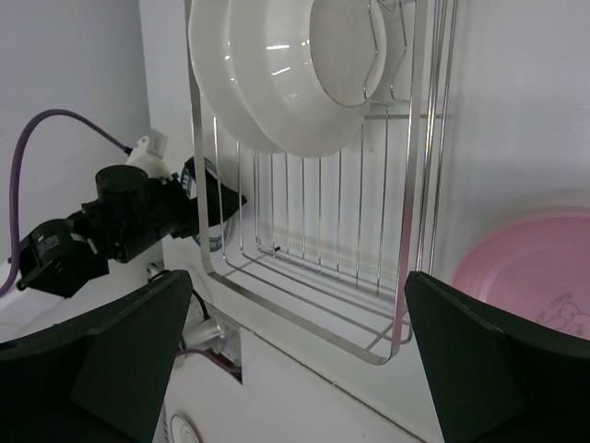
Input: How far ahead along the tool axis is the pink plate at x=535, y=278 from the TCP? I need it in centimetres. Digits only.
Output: 8.4
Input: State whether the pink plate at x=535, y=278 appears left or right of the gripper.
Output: right
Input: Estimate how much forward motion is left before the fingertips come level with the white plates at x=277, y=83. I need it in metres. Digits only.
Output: 0.177
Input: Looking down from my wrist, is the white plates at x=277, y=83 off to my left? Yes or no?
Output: yes
